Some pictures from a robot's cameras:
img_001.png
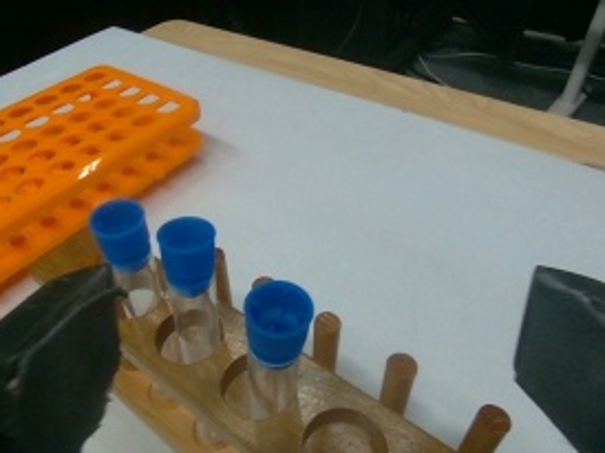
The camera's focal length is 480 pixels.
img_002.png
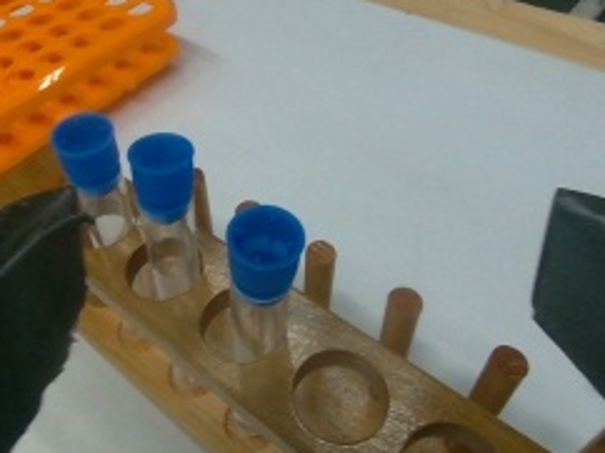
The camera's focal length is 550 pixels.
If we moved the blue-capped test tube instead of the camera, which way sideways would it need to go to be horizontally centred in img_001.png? right
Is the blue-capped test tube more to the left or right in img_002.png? left
